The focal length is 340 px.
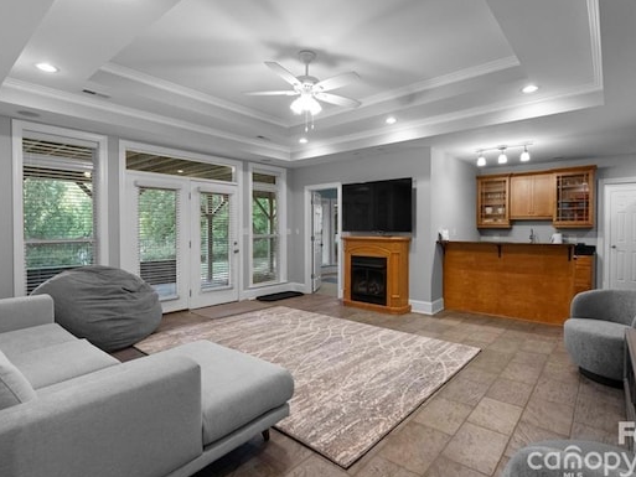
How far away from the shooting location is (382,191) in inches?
210

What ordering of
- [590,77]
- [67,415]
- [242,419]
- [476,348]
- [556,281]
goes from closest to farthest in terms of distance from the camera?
[67,415] → [242,419] → [590,77] → [476,348] → [556,281]

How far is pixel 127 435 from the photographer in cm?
144

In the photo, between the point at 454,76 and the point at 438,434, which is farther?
the point at 454,76

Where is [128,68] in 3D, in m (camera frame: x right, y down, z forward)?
(-1.83, -1.66, 3.48)

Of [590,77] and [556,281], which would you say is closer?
[590,77]

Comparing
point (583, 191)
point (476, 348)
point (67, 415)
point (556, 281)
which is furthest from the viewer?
point (583, 191)

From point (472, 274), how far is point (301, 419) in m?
3.63

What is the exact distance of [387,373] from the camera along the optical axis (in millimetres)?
2993

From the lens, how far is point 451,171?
217 inches

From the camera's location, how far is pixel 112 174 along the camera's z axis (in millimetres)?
4739

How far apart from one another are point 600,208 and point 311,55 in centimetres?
557

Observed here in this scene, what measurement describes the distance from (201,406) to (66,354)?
1.29 metres

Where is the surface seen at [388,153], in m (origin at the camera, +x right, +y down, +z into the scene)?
(1.16, -1.38, 5.35)

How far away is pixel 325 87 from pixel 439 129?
1890 millimetres

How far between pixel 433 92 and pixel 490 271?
8.93 feet

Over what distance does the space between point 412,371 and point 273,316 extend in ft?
8.14

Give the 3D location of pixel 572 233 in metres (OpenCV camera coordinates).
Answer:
(4.56, -0.09, 5.69)

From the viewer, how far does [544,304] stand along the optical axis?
14.2ft

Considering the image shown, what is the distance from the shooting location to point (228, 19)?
2565mm

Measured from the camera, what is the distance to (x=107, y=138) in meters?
4.68

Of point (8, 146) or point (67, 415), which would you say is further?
point (8, 146)

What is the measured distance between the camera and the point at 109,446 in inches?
55.3
